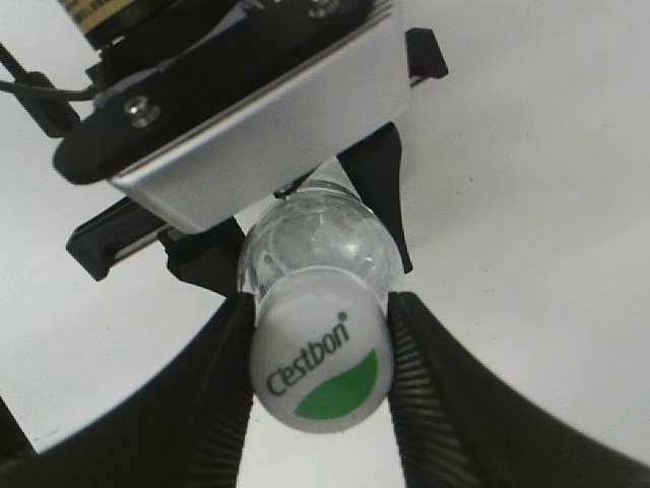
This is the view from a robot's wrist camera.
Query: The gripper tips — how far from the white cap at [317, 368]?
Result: 24 mm
